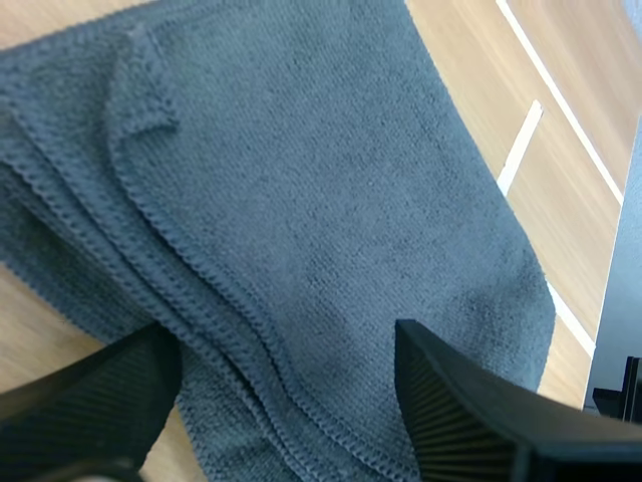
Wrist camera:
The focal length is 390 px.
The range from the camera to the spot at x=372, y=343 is 147 mm.
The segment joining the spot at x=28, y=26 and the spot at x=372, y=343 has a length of 153 mm.
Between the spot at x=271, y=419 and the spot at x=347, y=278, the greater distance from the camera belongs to the spot at x=347, y=278.
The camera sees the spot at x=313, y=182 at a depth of 147 mm.
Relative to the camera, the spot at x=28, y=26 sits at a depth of 118 mm.
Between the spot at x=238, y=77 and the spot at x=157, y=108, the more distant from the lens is the spot at x=238, y=77.
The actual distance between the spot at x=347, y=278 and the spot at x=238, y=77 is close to 81 mm.
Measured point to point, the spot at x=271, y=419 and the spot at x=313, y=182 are 82 mm apart.
